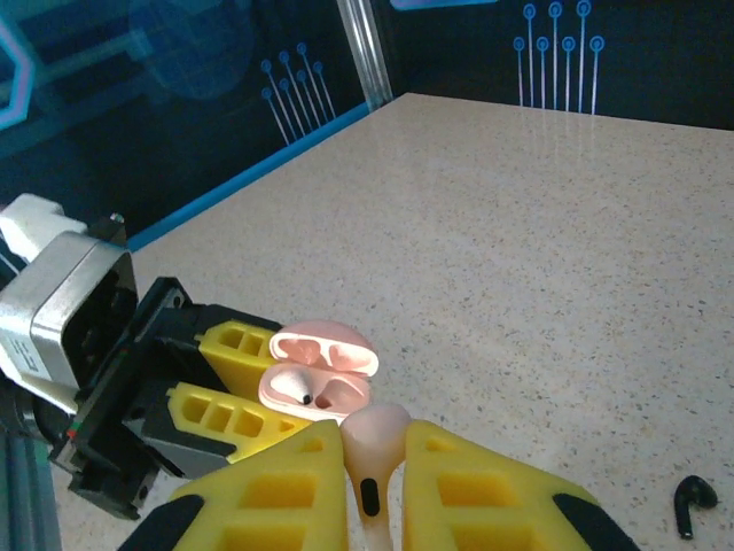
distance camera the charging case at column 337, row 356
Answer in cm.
Roughly 19.3 cm
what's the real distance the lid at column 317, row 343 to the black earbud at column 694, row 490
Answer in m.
Roughly 0.211 m
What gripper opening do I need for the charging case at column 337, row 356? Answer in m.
Roughly 0.042 m
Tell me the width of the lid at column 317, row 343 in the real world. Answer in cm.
Roughly 2.1 cm
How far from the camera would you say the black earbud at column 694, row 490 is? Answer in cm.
Roughly 23.0 cm
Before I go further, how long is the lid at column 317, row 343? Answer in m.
Roughly 0.043 m
